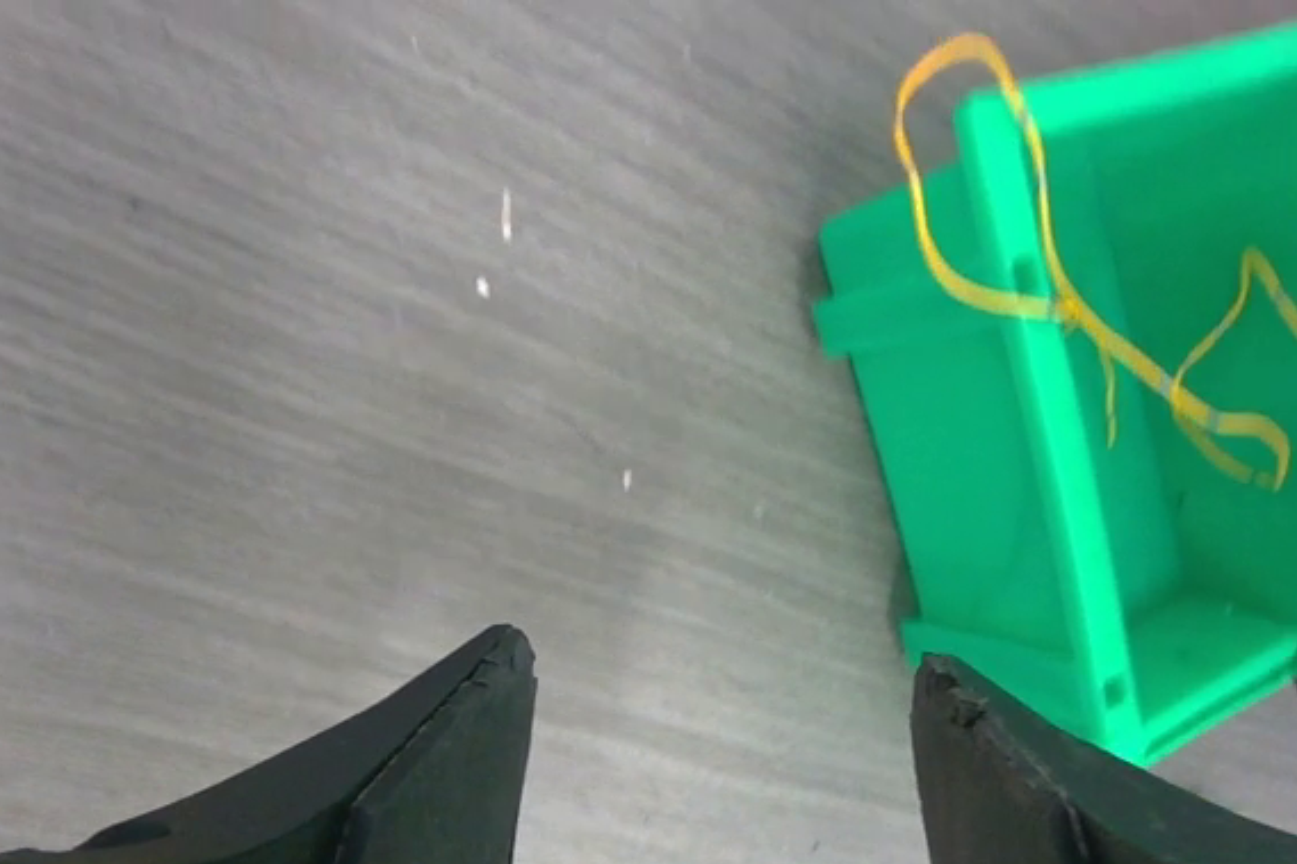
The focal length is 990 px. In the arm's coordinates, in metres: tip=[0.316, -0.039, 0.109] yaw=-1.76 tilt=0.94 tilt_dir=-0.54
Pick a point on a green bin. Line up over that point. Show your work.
Green bin: at (1154, 536)
Where the gripper would land: (552, 621)
Error right in the picture ≈ 0.184 m
Error up in the picture ≈ 0.021 m
Picture right, in the arm's axes = (cos(yaw), sin(yaw)) = (cos(-1.76), sin(-1.76)) = (-0.188, -0.982)
Picture up, in the arm's axes = (-sin(yaw), cos(yaw)) = (0.982, -0.188)
Move = error right · picture right + error up · picture up = 0.184 · (-0.188, -0.982) + 0.021 · (0.982, -0.188) = (-0.014, -0.185) m
Target = tip + move = (0.316, -0.039) + (-0.014, -0.185) = (0.302, -0.224) m
Distance to move = √((-0.014)² + (-0.185)²) = 0.186 m
Lined up before moving (within 0.02 m)? 0.186 ≥ 0.02, so no
